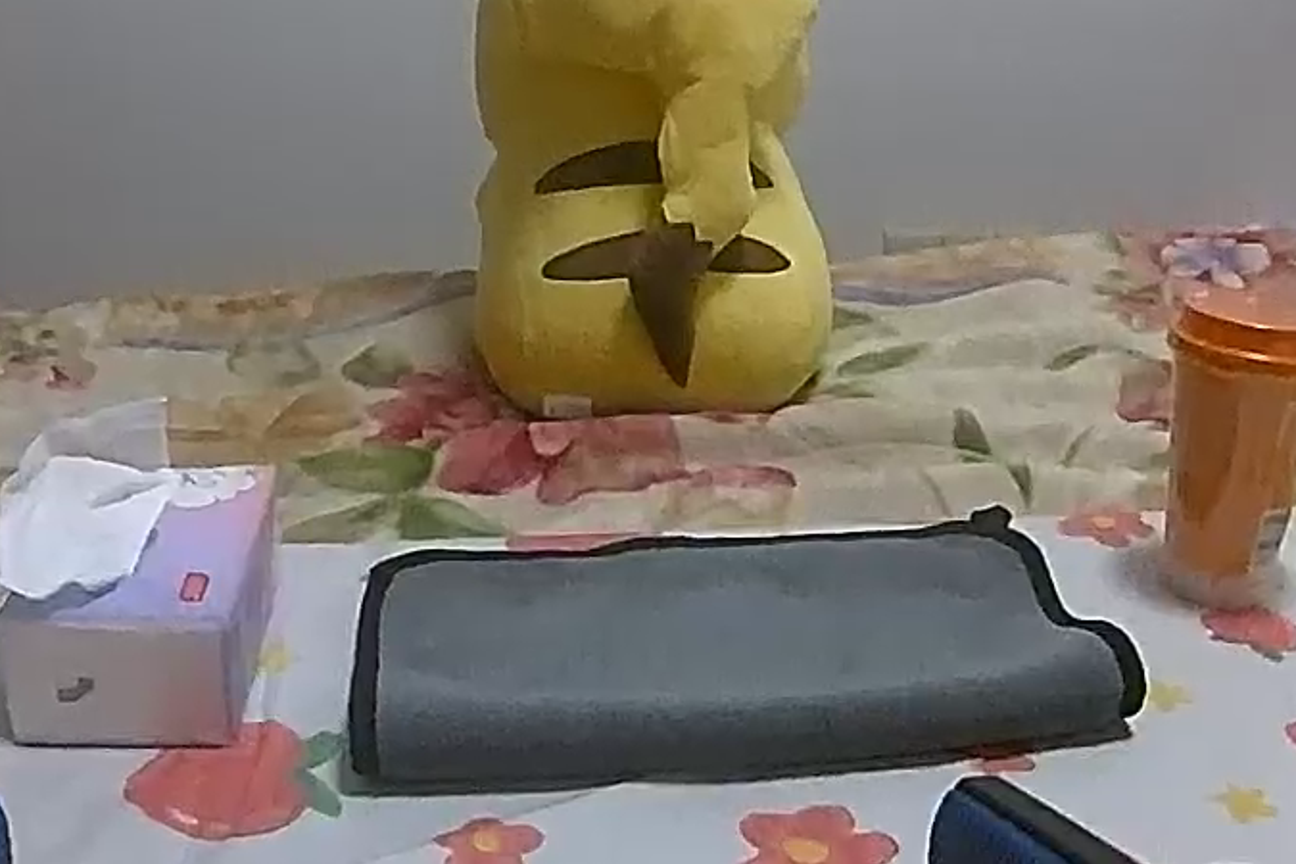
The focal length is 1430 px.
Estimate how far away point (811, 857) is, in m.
0.451
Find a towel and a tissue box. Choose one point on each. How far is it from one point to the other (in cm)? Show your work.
Towel: at (738, 661), depth: about 54.8 cm
Tissue box: at (143, 623), depth: about 51.2 cm
Gap in the image plane: about 22.5 cm
Depth gap = 54.8 - 51.2 = 3.6 cm
Total distance = sqrt(gap in the image plane^2 + depth gap^2) = sqrt(22.5^2 + 3.6^2) = 22.8 cm
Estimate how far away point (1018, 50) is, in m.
1.848
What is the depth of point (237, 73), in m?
1.816
